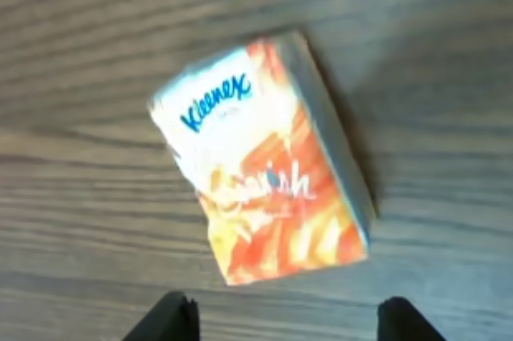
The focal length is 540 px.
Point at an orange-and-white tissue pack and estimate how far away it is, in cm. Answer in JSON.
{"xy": [244, 117], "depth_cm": 15.9}
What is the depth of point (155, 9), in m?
0.19
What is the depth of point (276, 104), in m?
0.16
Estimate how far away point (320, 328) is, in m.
0.21
